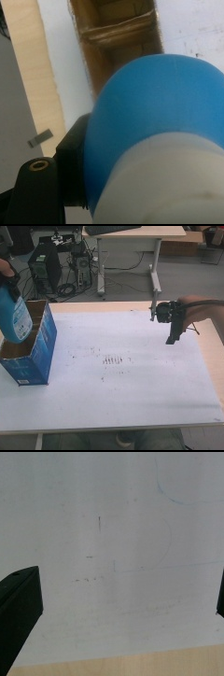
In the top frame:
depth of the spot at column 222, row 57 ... 15 in
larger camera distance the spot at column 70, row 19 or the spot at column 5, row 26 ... the spot at column 5, row 26
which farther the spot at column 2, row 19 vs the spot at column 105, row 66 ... the spot at column 2, row 19
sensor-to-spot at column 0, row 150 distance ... 50 in
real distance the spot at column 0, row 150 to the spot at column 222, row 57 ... 51 in
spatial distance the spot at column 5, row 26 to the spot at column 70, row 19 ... 36 in
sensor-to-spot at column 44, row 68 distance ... 19 in
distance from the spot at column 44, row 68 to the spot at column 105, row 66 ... 7 in
